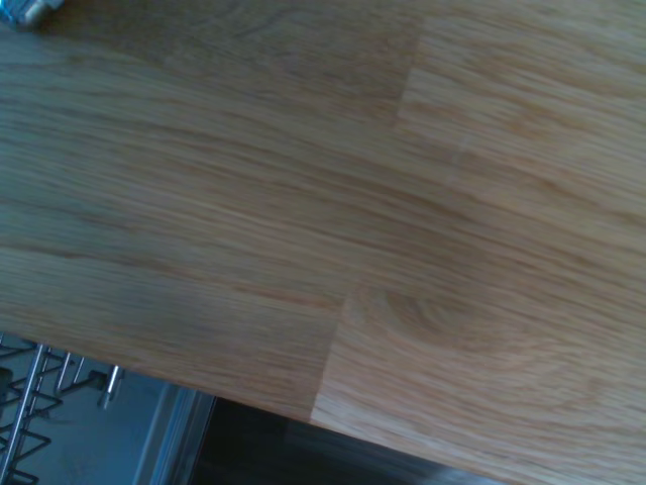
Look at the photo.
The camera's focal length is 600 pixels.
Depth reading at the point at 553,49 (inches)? 10.3 in
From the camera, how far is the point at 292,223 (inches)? 10.4 in
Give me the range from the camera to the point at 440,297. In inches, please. 10.3 in
